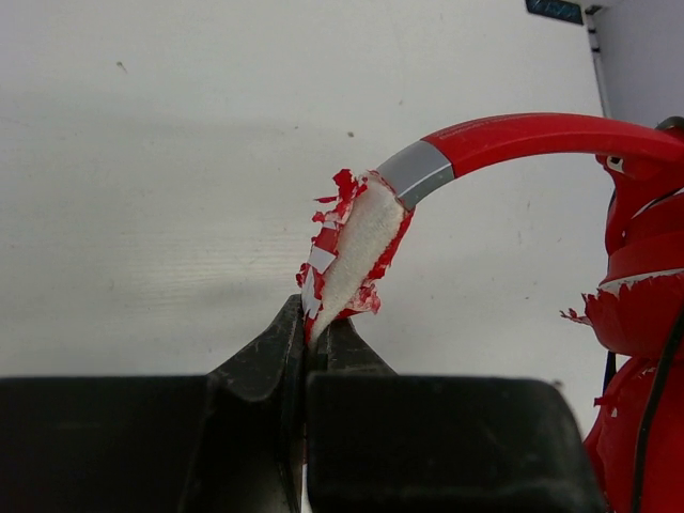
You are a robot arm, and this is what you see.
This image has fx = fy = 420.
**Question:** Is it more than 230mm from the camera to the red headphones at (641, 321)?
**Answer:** no

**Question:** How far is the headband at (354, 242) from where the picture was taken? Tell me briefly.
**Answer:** Approximately 99mm.

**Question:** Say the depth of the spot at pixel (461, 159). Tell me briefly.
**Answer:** I'd estimate 96mm.

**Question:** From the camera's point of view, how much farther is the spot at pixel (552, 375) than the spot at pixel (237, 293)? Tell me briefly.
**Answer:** About 119mm further away.

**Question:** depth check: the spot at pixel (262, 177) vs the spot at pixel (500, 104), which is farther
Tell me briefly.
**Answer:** The spot at pixel (500, 104), it's more distant.

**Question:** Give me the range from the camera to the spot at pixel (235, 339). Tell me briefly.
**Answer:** Close to 345mm.

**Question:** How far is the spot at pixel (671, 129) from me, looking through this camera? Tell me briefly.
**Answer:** 113mm.

